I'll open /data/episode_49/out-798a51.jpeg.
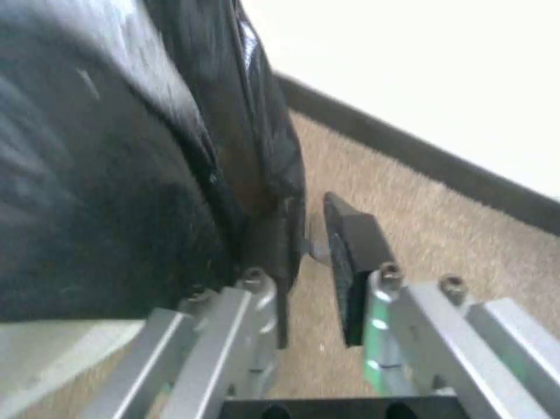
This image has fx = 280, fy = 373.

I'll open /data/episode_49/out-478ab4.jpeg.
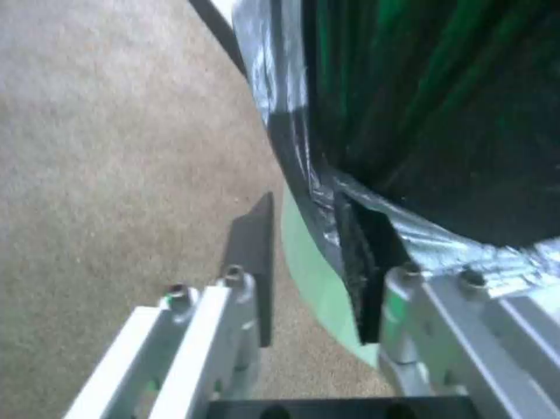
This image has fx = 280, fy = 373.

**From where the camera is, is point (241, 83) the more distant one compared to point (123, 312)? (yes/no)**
Yes

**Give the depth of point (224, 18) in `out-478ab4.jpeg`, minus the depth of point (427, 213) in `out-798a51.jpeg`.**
27.3 centimetres

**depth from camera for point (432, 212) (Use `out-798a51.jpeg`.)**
Around 52.9 centimetres

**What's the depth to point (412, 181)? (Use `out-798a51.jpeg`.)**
Around 54.6 centimetres

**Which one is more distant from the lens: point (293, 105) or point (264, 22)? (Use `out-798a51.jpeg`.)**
Point (293, 105)

